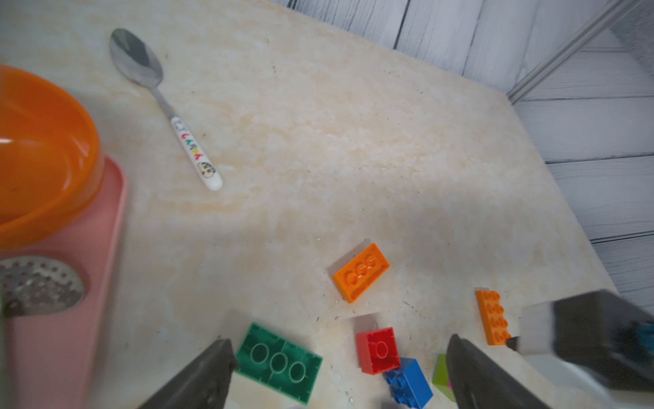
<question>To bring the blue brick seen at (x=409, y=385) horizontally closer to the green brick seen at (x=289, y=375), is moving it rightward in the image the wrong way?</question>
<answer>Yes.</answer>
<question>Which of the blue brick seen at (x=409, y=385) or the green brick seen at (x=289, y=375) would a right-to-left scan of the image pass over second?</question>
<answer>The green brick.</answer>
